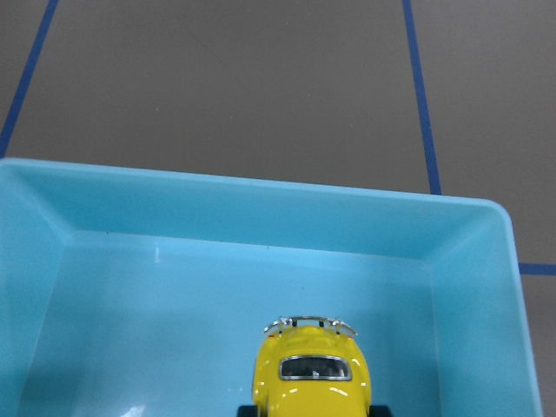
The camera sees the surface at (x=433, y=362) at a depth of 30.1 cm.
The straight-line distance between the surface at (x=434, y=192) and the surface at (x=254, y=50) is 22.8 cm.
As far as I can tell, the surface at (x=438, y=117) is 38.9 cm from the camera.
